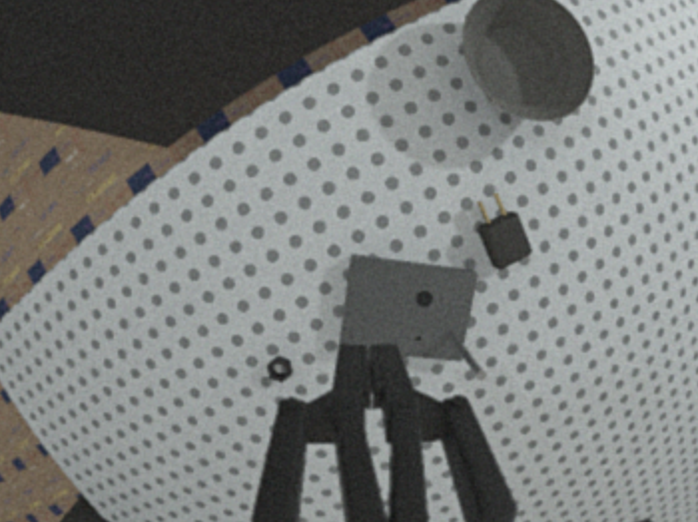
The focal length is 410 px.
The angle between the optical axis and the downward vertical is 9 degrees.
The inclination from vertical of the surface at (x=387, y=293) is 90 degrees.
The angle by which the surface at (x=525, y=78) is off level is 0 degrees.
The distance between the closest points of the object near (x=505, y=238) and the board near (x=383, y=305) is 1.2cm.
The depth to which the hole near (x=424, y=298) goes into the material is 0.9cm.
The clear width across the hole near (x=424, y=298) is 1.2cm.
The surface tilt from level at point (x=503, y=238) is 1 degree.
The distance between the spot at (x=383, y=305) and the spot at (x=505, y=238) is 9.1cm.
